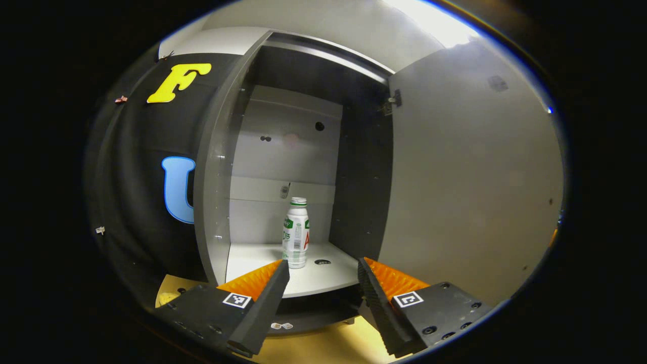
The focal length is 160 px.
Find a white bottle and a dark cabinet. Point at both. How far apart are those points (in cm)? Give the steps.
White bottle: at (295, 234), depth ~ 36.7 cm
Dark cabinet: at (217, 166), depth ~ 23.4 cm
Offset in the image plane ~ 20.6 cm
Depth offset = 36.7 - 23.4 = 13.3 cm
Distance = sqrt(offset in the image plane**2 + depth offset**2) = sqrt(20.6**2 + 13.3**2) = 24.5 cm
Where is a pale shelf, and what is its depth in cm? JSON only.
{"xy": [314, 276], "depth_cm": 32.9}
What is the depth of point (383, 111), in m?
0.372
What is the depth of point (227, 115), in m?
0.216
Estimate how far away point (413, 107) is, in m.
0.278
